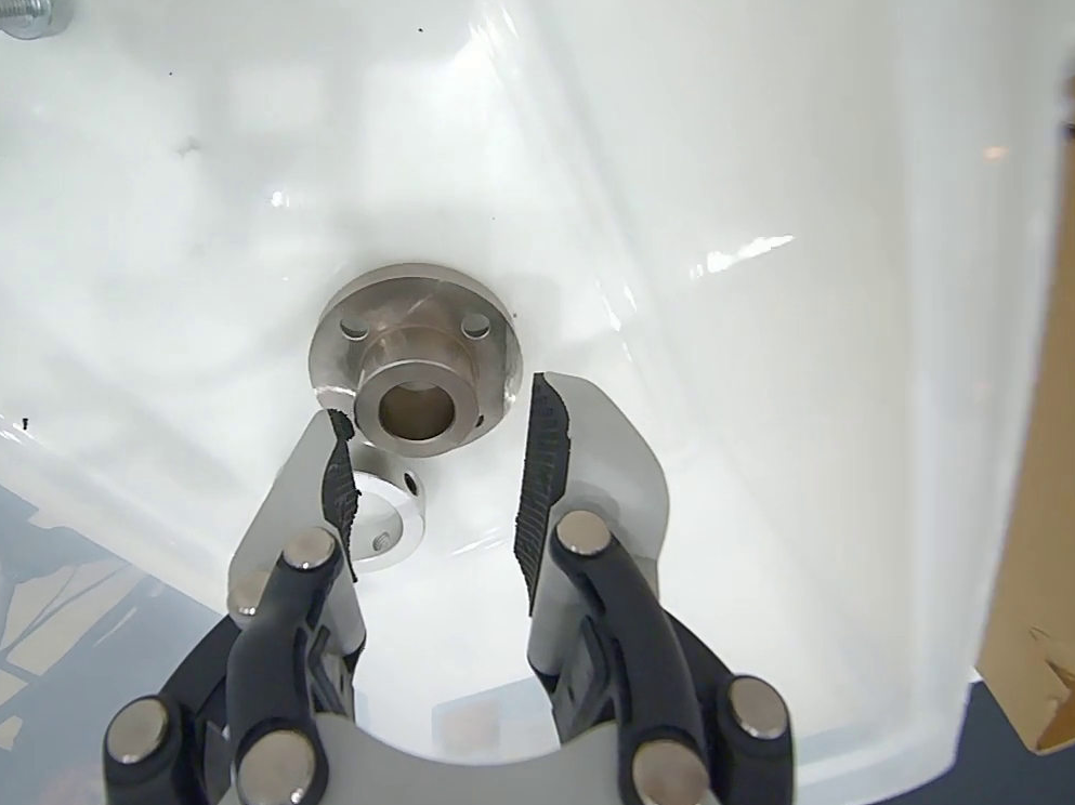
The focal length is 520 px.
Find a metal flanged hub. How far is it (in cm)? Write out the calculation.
Pixel: (413, 351)
Endpoints: (336, 294), (499, 421)
Size in the image = √((499 − 336)² + (421 − 294)²) = 207 px
True size ≈ 5.0 cm
Depth = focal length × true size ÷ size in the image = 520 × 5.0 ÷ 207 = 12.6 cm
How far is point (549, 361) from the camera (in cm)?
14.9
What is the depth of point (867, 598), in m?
0.244
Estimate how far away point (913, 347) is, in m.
0.151
